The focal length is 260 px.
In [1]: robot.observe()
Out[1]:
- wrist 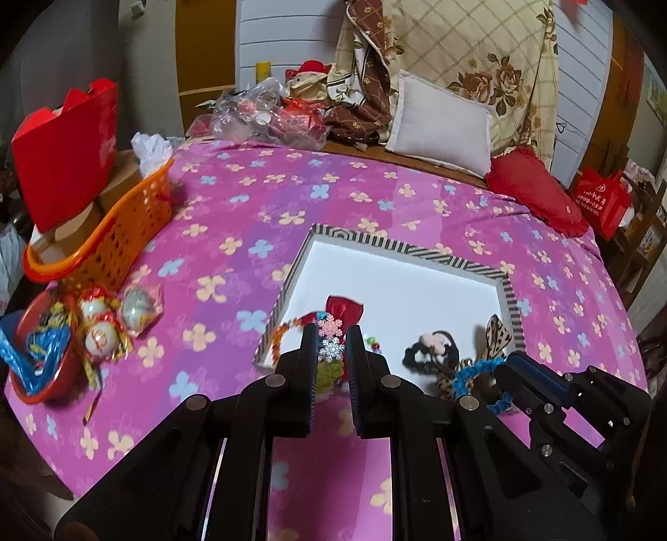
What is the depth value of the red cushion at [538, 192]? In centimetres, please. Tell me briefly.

I'd say 60.6 cm.

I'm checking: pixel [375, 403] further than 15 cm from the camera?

No.

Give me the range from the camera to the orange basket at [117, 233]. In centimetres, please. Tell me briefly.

28.8 cm.

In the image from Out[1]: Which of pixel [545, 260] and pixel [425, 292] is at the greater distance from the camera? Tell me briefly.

Probably pixel [545, 260].

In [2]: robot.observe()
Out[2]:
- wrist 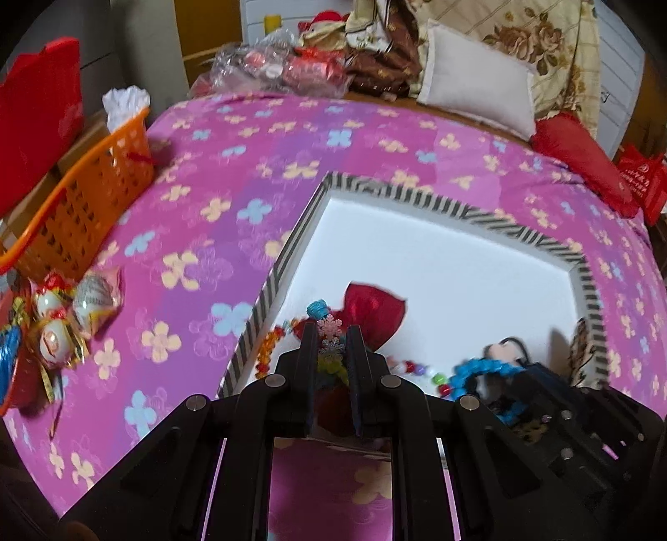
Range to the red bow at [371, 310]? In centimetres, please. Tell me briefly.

Estimated at 17.4 cm.

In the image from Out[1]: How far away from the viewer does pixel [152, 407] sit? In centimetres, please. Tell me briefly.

Close to 21.5 cm.

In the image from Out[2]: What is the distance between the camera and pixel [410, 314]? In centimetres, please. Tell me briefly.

Roughly 20.1 cm from the viewpoint.

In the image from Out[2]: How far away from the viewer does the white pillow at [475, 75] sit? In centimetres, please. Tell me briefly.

51.4 cm, roughly.

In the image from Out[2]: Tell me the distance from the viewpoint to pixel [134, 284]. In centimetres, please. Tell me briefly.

Around 21.3 cm.

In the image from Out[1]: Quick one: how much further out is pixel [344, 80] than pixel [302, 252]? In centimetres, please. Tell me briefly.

It's 39.1 cm farther away.

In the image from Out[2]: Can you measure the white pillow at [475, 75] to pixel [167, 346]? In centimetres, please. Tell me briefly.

About 94.8 cm apart.

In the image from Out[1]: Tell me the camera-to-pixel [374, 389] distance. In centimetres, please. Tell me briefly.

7.6 cm.

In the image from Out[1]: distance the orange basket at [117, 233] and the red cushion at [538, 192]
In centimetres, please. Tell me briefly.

I'd say 107.6 cm.

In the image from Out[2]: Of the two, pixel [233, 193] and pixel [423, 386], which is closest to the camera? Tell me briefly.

It looks like pixel [423, 386] is nearer.

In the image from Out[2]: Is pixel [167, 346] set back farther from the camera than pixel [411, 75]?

No.

